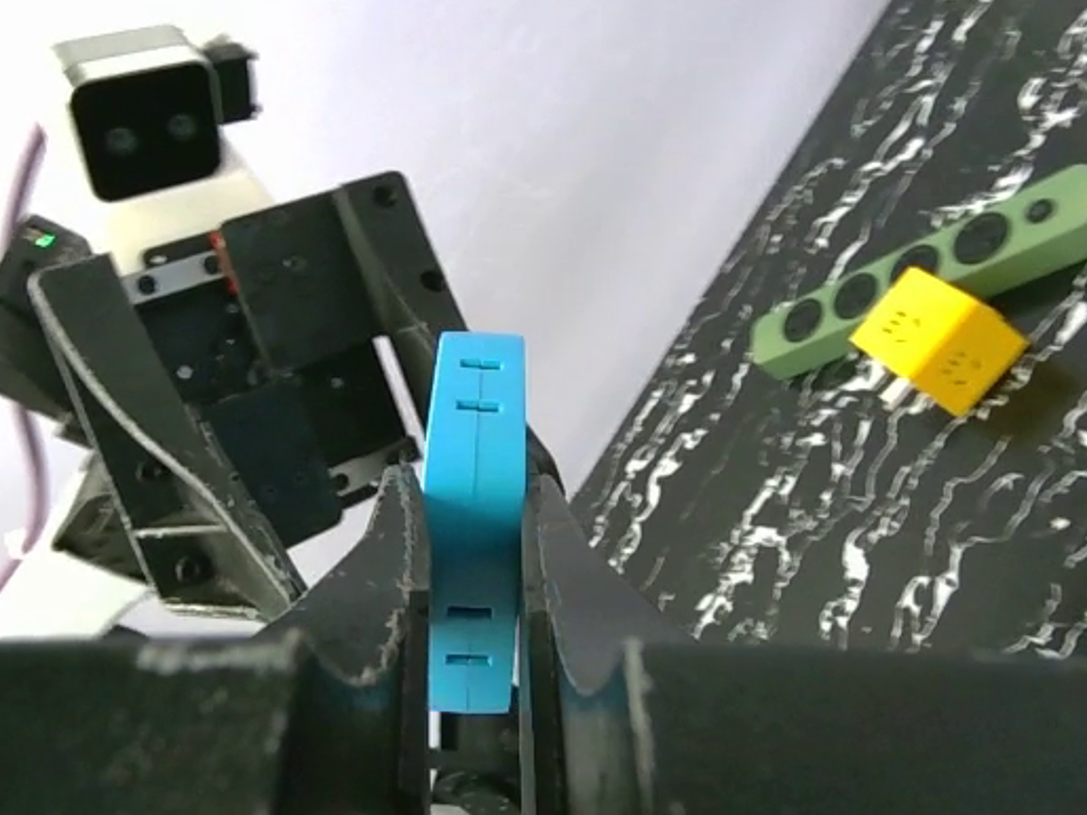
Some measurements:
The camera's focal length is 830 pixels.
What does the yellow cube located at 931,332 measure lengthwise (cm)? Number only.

8

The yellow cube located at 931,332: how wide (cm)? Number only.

6

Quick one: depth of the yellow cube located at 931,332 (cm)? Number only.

48

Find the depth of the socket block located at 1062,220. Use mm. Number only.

471

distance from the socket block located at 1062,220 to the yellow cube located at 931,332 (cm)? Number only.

10

